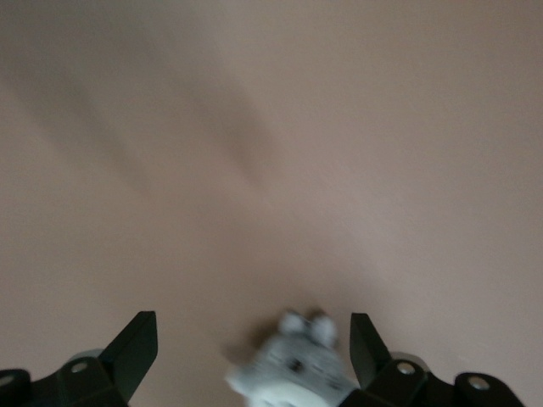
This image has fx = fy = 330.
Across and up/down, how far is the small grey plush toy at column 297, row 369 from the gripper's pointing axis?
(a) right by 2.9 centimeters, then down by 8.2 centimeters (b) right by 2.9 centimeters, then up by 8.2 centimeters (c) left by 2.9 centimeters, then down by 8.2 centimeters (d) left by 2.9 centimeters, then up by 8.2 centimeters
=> (a) right by 2.9 centimeters, then down by 8.2 centimeters
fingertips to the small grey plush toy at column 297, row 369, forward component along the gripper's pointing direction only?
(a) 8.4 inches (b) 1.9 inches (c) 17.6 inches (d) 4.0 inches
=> (d) 4.0 inches
